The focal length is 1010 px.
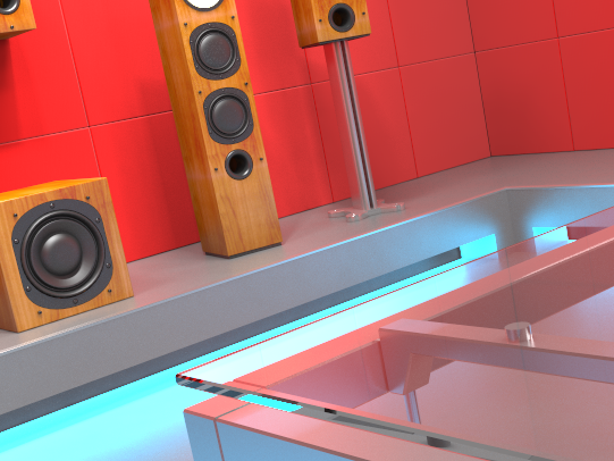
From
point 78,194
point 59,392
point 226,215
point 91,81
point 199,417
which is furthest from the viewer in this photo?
point 91,81

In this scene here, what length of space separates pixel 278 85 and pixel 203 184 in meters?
0.85

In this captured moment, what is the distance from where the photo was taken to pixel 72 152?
3545 mm

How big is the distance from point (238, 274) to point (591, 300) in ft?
8.70

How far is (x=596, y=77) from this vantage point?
4.24 m

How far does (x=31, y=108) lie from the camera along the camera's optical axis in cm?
346

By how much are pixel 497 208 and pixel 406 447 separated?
3.45 meters

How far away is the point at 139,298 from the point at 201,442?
2.61 metres

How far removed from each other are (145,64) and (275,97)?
1.89ft

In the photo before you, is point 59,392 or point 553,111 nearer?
point 59,392

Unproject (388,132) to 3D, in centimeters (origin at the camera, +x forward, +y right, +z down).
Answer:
(443, 36, -43)

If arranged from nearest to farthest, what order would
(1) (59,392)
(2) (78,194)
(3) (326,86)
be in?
(1) (59,392) → (2) (78,194) → (3) (326,86)

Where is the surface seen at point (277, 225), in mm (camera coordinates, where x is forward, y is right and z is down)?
(3403, -98, -17)

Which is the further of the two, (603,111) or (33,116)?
(603,111)

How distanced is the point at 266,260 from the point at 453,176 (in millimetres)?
1435

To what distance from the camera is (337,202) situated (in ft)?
13.9

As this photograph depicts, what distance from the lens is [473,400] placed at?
31cm

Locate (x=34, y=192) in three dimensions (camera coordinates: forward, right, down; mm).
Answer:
(2871, -758, -105)

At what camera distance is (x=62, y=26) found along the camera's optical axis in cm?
353

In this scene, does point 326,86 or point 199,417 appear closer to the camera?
point 199,417

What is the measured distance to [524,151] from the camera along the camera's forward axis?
465 cm

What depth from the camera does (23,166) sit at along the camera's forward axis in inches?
136

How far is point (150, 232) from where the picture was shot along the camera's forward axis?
373 centimetres
